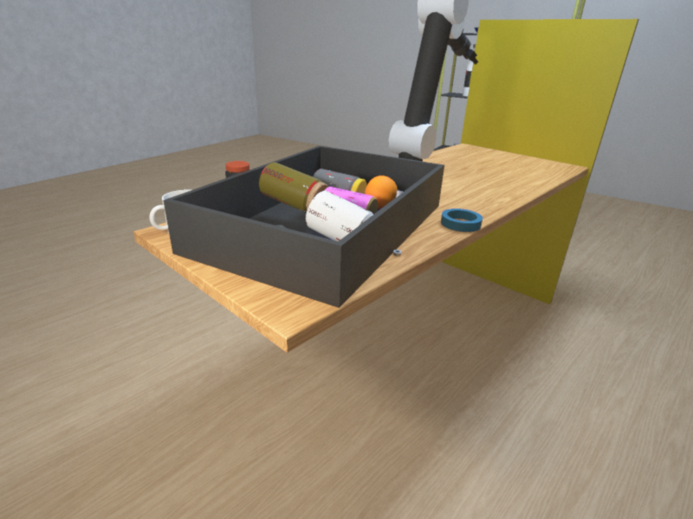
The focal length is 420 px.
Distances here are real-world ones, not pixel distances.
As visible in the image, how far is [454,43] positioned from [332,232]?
89.6 cm

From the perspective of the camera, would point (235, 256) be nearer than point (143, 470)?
Yes

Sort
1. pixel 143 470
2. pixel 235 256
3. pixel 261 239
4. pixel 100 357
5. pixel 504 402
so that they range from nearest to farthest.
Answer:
1. pixel 261 239
2. pixel 235 256
3. pixel 143 470
4. pixel 504 402
5. pixel 100 357

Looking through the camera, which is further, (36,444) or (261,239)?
(36,444)

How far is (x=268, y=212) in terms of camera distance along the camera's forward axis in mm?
1106

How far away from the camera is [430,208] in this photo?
111.9 centimetres

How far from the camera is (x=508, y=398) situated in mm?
1415

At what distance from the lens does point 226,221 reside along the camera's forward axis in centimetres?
77.0

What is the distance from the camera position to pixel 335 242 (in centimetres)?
68.0

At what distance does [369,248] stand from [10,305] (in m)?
1.805

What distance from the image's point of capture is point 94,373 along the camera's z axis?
145.5 centimetres

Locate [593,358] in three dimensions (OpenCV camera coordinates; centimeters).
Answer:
(95.2, 38.2, 161.2)

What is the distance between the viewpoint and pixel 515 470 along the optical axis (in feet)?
3.855

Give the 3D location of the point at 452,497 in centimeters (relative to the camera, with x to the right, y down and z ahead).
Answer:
(27.8, 62.5, 109.7)

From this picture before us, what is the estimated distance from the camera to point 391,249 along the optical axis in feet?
2.984

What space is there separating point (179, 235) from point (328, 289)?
0.348 meters

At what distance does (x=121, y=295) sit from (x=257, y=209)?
1.163m
